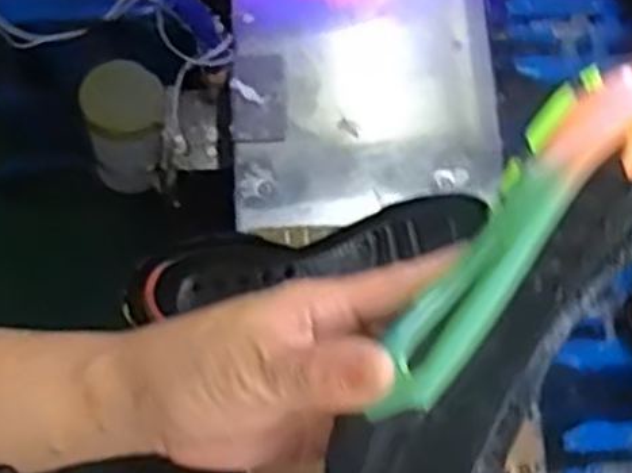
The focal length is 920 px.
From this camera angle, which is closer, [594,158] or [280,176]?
[594,158]

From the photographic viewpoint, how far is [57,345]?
0.39m

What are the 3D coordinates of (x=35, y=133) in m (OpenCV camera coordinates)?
(-0.471, -0.174, 1.579)

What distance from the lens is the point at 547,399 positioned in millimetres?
948

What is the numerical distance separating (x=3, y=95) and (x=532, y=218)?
1.36 meters

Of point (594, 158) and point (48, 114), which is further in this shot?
point (48, 114)

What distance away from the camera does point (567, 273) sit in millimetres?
375

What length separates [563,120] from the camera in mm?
339

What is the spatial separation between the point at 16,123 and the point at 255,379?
4.372 ft

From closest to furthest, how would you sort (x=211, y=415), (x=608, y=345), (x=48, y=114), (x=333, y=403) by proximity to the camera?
(x=333, y=403)
(x=211, y=415)
(x=608, y=345)
(x=48, y=114)

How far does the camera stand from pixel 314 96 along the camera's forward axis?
2.732 ft

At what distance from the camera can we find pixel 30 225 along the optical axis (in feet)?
5.44

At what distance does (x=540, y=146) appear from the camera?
341 millimetres

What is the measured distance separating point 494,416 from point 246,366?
0.11 meters

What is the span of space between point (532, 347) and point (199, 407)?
0.14m

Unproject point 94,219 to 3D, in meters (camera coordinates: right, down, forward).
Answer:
(-0.393, -0.029, 1.654)

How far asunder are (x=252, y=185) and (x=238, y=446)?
471 millimetres

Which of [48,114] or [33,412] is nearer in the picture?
[33,412]

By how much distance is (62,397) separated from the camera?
1.285 feet

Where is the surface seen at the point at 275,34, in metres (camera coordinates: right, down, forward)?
(-0.038, -0.194, 0.893)

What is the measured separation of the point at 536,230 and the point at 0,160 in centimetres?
141.8

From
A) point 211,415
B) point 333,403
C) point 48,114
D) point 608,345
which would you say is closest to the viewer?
point 333,403

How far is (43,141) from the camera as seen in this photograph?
1.58m
